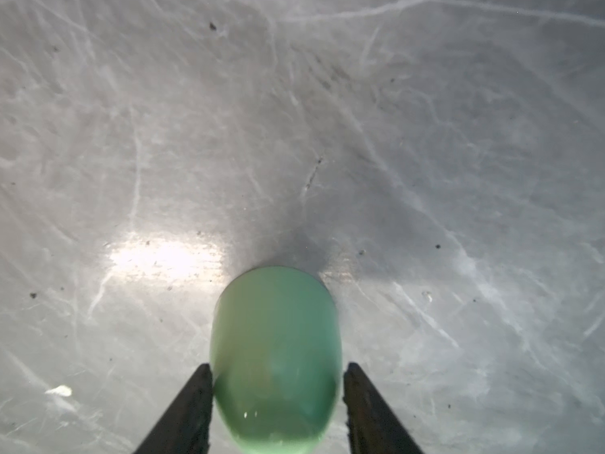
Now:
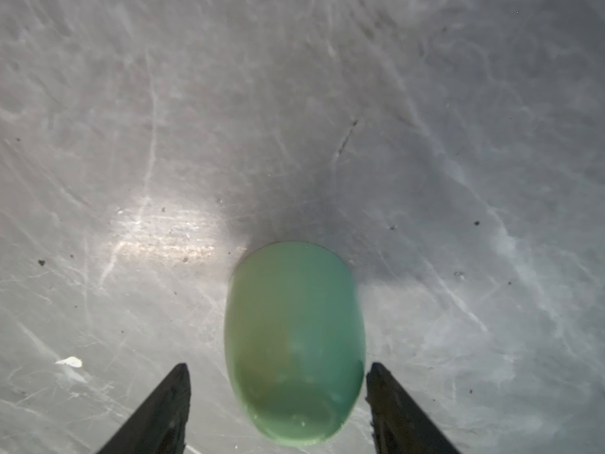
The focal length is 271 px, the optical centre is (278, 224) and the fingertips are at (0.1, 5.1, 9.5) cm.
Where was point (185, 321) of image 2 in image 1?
[171, 347]
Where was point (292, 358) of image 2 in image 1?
[273, 379]
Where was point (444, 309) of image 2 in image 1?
[416, 327]
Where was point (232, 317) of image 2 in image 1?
[216, 342]
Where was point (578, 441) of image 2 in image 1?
[558, 452]
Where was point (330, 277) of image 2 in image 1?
[303, 302]
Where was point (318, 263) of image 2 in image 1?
[292, 289]
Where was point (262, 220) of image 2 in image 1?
[240, 249]
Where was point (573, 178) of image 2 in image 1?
[520, 204]
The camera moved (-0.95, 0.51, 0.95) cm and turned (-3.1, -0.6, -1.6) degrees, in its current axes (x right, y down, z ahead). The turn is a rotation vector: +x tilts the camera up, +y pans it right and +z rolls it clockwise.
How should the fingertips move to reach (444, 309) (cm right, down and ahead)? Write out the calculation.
In image 1: (416, 327)
Lens distortion: small
Corrected for the turn = (416, 327) rotated by (3.1, 0.6, 1.6) degrees = (414, 315)
Shift in x = 414 - 444 = -30 px
Pixels from centre = 414 - 278 = 136 px
Depth = (focal length · move right - pixels from centre · move ahead) / shift = (271 · (-0.95) - 136 · 0.95) / (-30) = (-257.45 - 129.2) / (-30) = -386.65 / (-30) = 12.9 cm
Right of the camera ≈ 7.9 cm
Down from the camera ≈ 3.8 cm
From the fingertips = (right, down, depth) - fingertips = (7.9, 3.8, 12.9) - (0.1, 5.1, 9.5) = (7.8, -1.3, 3.4) cm
Between the fingers? no
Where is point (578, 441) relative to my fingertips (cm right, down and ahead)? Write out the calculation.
In image 1: (558, 452)
Lens distortion: small
Corrected for the turn = (558, 452) rotated by (3.1, 0.6, 1.6) degrees = (546, 438)
Shift in x = 546 - 578 = -32 px
Pixels from centre = 546 - 278 = 268 px
Depth = (focal length · move right - pixels from centre · move ahead) / shift = (271 · (-0.95) - 268 · 0.95) / (-32) = (-257.45 - 254.6) / (-32) = -512.05 / (-32) = 16.0 cm
Right of the camera ≈ 17.7 cm
Down from the camera ≈ 11.9 cm
From the fingertips = (right, down, depth) - fingertips = (17.7, 11.9, 16.0) - (0.1, 5.1, 9.5) = (17.6, 6.8, 6.5) cm
Between the fingers? no
